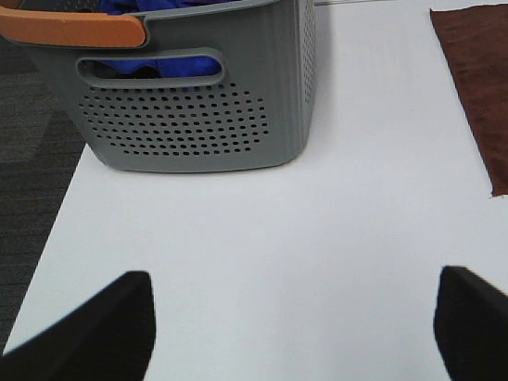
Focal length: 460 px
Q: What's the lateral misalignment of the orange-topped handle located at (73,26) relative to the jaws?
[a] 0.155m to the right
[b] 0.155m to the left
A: b
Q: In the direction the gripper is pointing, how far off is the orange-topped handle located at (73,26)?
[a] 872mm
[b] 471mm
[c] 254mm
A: c
